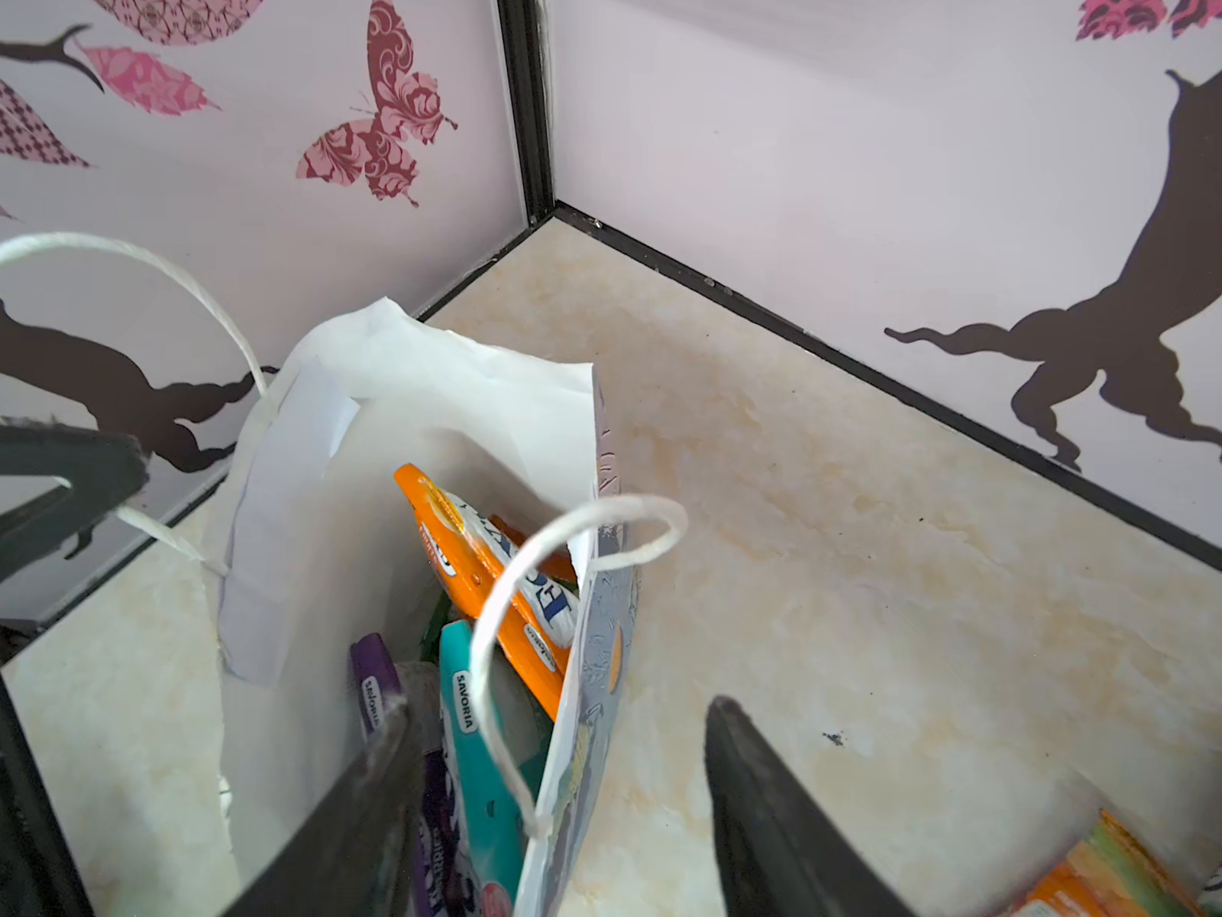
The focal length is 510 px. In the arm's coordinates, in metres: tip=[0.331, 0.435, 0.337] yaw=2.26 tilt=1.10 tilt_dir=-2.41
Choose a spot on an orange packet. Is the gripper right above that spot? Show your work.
Orange packet: at (475, 547)
Where the gripper would land: (581, 780)
Error right in the image ≈ -0.047 m
Error up in the image ≈ 0.088 m
Image right, in the arm's axes = (cos(yaw), sin(yaw)) = (cos(2.26), sin(2.26)) = (-0.636, 0.772)
Image up, in the arm's axes = (-sin(yaw), cos(yaw)) = (-0.772, -0.636)
Move = error right × image right + error up × image up = -0.047 × (-0.636, 0.772) + 0.088 × (-0.772, -0.636) = (-0.038, -0.092) m
New position = tip + move = (0.331, 0.435) + (-0.038, -0.092) = (0.293, 0.343) m
Distance to move = √((-0.038)² + (-0.092)²) = 0.100 m
Lined up (within 0.02 m)? 0.100 ≥ 0.02, so no
